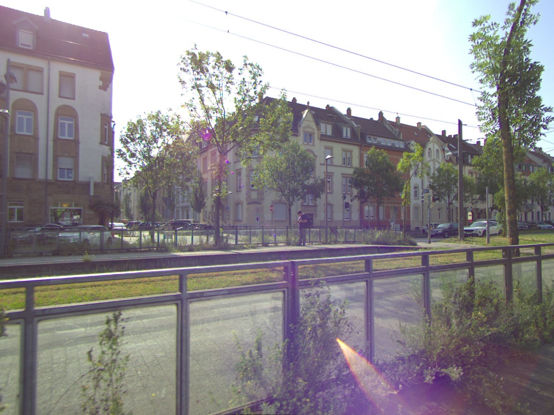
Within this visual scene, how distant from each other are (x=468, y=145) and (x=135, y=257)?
248ft

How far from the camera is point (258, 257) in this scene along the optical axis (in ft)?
42.0

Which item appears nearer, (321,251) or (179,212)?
(321,251)

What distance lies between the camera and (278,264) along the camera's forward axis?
443 inches

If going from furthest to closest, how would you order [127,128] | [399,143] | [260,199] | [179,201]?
[179,201] → [399,143] → [260,199] → [127,128]

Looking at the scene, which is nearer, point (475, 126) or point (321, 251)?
point (475, 126)

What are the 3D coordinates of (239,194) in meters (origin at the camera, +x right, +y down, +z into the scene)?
(-4.63, -1.45, 41.31)

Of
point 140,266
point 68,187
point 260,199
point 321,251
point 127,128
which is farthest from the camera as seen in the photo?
point 260,199

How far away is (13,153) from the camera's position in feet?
88.1

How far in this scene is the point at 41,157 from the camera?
91.5 feet

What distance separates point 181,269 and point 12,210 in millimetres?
30565

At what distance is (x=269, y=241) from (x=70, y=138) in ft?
75.0

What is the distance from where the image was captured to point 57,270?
9.22m

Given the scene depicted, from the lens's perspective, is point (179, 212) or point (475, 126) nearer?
point (475, 126)

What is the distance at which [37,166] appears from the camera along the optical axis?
90.9 ft

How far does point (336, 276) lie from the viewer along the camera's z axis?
9179 mm

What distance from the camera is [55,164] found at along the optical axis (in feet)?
93.6

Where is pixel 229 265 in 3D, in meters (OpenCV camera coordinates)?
(-1.53, 1.80, 10.94)

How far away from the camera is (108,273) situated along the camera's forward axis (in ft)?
30.3

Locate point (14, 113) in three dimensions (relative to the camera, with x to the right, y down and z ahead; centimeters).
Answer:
(-2163, -745, 2703)

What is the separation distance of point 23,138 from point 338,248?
90.2 ft

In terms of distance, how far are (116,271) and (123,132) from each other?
641 inches

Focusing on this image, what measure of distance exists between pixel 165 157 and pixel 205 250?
12525 millimetres
